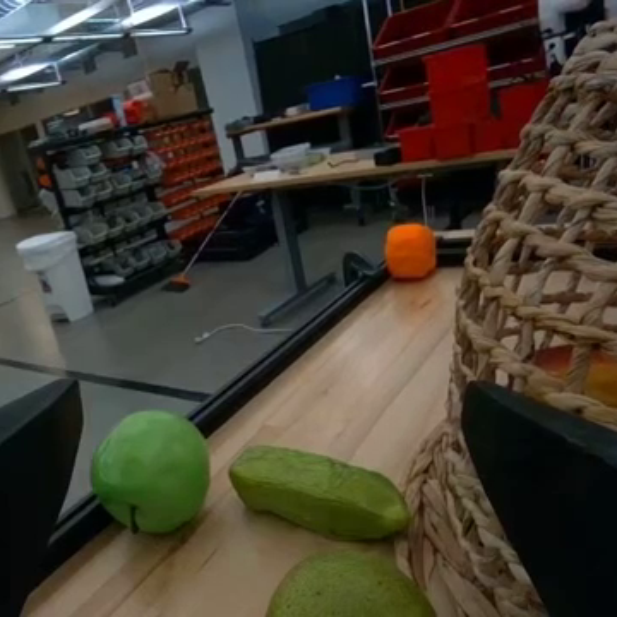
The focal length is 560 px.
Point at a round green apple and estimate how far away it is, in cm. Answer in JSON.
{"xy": [151, 460], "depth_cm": 35.7}
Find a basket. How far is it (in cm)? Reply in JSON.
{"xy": [609, 177], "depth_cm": 18.1}
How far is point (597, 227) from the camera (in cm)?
18.1
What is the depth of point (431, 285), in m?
0.726
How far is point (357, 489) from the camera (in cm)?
32.7
